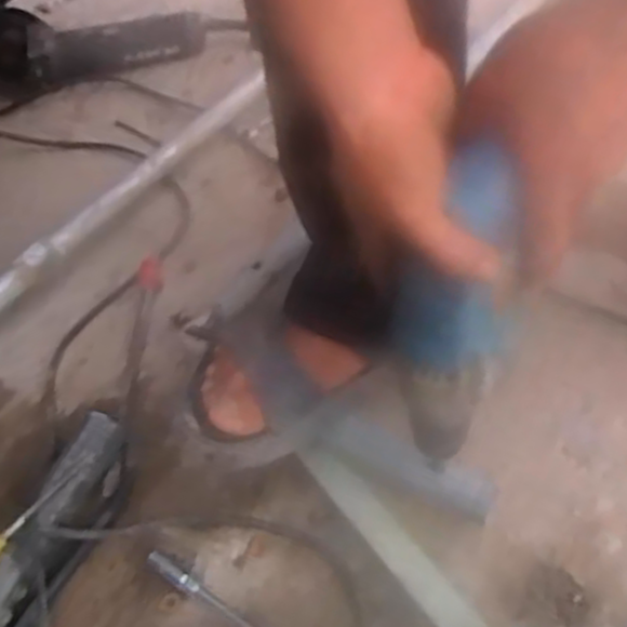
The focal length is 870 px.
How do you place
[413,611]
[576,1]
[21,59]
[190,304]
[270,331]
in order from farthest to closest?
[21,59], [190,304], [270,331], [413,611], [576,1]

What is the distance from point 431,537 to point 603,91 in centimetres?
35.8

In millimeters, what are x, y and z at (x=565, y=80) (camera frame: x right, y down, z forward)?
(125, -115, 421)

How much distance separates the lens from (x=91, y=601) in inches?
25.88

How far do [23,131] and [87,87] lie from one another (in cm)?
10.7

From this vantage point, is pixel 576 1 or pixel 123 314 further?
pixel 123 314

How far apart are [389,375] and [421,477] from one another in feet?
0.26

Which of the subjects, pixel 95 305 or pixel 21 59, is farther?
pixel 21 59

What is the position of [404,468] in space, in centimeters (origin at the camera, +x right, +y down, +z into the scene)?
(6.7, 11.4, 63.7)

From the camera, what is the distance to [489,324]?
19.19 inches

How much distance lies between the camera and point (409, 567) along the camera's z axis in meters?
0.60

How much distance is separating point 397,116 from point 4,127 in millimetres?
837

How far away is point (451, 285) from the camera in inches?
17.90

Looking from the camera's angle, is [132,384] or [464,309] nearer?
[464,309]

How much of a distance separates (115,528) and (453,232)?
41.2 cm

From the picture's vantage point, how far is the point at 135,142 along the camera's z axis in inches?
41.17

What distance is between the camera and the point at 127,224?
3.185ft

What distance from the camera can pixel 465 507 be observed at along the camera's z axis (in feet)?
2.03

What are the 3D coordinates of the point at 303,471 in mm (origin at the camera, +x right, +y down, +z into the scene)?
(-8, 126, 693)

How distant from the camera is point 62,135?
3.548ft

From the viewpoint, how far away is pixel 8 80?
3.889 ft

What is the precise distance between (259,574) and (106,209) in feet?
1.48

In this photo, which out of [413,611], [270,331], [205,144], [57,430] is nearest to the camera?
[413,611]
